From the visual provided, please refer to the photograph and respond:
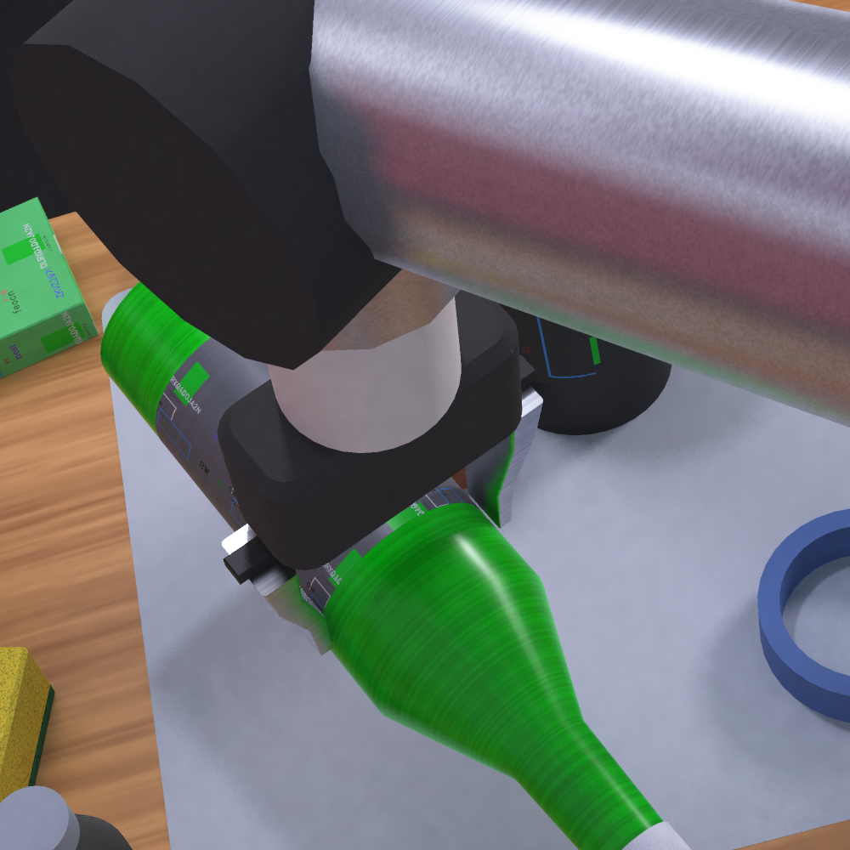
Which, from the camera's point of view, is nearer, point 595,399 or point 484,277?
point 484,277

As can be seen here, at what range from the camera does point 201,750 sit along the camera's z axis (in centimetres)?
91.6

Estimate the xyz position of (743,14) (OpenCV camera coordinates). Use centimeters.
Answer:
(6.2, -8.0, 39.9)

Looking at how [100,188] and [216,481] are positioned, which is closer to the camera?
[100,188]

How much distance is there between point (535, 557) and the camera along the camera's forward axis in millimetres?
946

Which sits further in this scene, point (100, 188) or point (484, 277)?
point (100, 188)

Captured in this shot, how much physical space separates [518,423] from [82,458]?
40.2 centimetres

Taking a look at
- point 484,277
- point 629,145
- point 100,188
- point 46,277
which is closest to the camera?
point 629,145

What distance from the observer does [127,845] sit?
77.6 cm

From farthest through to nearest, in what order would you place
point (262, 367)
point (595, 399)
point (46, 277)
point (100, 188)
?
1. point (46, 277)
2. point (595, 399)
3. point (262, 367)
4. point (100, 188)

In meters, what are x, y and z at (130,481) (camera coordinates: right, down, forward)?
(-0.146, 0.028, 1.013)

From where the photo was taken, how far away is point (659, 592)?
92.3cm

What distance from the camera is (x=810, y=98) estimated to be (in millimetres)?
371

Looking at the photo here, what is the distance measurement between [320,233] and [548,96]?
0.073m

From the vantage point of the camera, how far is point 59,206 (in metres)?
2.181

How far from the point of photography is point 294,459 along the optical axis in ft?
2.040

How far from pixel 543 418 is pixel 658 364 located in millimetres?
60

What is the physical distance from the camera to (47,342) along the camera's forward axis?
1062 mm

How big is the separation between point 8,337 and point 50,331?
22 mm

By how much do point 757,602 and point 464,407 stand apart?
0.285 metres

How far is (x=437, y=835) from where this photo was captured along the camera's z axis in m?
0.872

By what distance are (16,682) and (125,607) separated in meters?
0.079

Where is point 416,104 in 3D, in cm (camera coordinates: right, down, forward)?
(-0.2, -6.7, 43.1)
